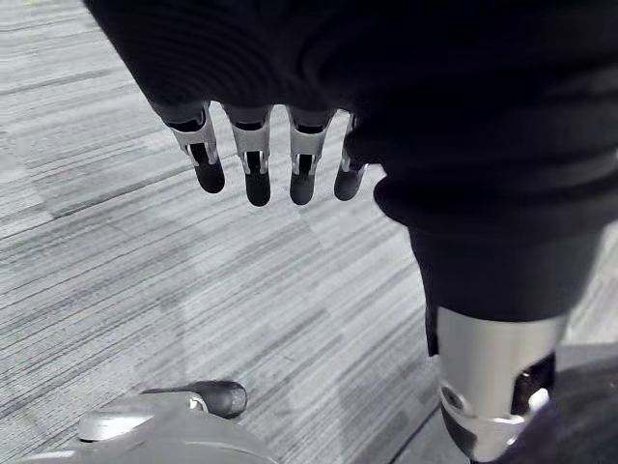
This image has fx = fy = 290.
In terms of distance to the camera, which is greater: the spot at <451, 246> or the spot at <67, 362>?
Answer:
the spot at <67, 362>
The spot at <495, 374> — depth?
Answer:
~85 millimetres
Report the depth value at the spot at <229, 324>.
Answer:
~555 millimetres
